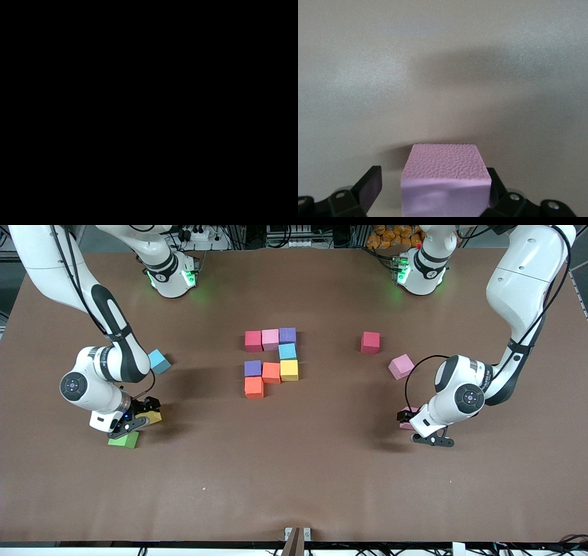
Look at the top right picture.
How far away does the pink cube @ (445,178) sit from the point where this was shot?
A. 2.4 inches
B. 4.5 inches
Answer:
B
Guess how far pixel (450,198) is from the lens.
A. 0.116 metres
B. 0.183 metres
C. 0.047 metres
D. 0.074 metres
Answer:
A
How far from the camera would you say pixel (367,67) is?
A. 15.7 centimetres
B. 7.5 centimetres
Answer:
A
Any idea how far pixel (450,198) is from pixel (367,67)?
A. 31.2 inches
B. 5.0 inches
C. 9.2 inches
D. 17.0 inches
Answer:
B
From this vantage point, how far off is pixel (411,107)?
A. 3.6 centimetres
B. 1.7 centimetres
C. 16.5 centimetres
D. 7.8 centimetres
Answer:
C
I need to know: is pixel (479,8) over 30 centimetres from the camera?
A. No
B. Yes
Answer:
A
